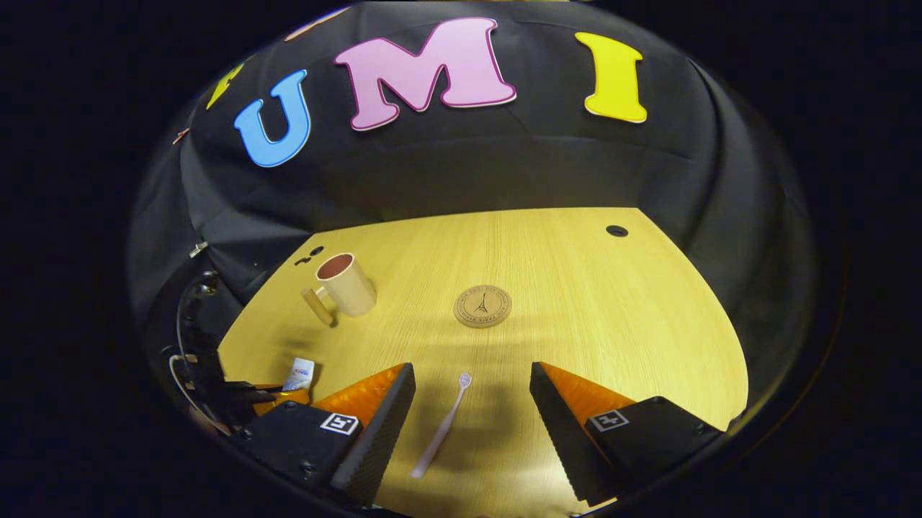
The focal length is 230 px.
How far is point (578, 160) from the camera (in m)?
0.446
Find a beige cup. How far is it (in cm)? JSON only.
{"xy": [341, 275], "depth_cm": 31.7}
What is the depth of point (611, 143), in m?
0.389
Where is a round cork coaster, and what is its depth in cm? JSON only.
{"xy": [485, 303], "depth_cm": 34.6}
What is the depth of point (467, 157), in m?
0.480
